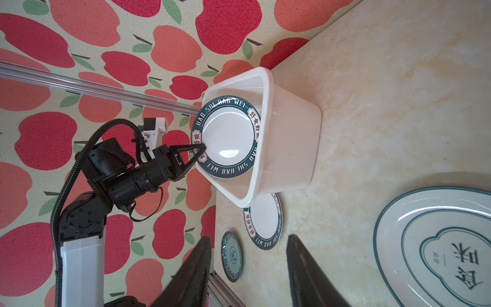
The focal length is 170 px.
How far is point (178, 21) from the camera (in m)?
0.41
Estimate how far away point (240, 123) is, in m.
0.39
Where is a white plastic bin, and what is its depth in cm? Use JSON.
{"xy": [282, 171], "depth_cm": 31.8}
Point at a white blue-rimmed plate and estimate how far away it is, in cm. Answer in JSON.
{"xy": [227, 122], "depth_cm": 40.5}
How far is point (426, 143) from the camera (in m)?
0.24
